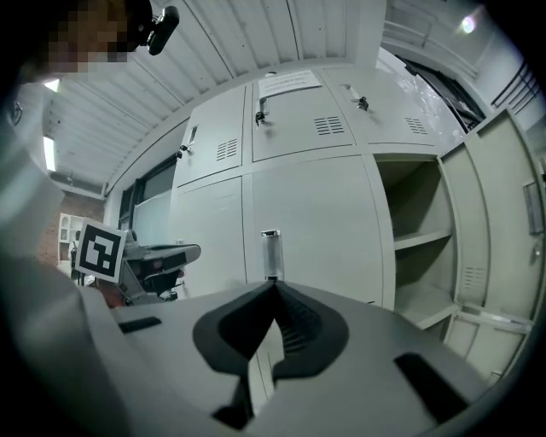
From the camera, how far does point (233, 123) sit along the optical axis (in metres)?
0.362

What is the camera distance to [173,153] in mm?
1673

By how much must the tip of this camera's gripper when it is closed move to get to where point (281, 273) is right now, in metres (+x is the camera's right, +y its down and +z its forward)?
(0.022, 0.058, 0.148)

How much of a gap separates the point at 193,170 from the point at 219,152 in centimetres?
11.1

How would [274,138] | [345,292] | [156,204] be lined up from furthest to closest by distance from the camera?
1. [156,204]
2. [274,138]
3. [345,292]

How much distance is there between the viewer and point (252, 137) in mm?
328

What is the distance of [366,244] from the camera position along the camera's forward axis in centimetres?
22.2

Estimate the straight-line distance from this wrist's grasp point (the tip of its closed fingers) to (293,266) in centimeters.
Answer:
15.9

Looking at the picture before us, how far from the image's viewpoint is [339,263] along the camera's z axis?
231mm

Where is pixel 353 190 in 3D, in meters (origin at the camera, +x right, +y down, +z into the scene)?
(0.167, -0.060, 0.243)

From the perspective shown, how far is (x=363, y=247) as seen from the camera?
0.223 metres

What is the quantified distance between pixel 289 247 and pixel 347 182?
0.609ft

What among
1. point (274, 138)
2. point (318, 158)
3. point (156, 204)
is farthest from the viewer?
point (156, 204)

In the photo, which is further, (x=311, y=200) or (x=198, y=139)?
(x=198, y=139)

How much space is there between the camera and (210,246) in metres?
0.310

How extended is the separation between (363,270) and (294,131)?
362mm

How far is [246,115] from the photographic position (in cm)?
35.3

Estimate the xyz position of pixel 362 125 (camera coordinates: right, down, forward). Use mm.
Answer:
(231, -247, 255)

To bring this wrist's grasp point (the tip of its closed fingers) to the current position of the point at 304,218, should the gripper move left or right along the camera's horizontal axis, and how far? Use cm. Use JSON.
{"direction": "right", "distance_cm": 7.1}

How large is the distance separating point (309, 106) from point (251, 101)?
21.3 cm

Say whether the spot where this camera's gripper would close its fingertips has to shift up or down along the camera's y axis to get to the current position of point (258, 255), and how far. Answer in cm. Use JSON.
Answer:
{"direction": "down", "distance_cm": 2.6}

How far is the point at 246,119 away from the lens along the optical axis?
0.350 metres

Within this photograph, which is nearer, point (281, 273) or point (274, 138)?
point (281, 273)

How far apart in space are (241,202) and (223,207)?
0.180ft

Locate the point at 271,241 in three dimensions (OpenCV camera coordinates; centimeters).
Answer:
(-0.4, 4.6, 27.1)

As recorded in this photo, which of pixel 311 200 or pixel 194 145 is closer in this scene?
pixel 311 200

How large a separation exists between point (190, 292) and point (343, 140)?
57.4 centimetres
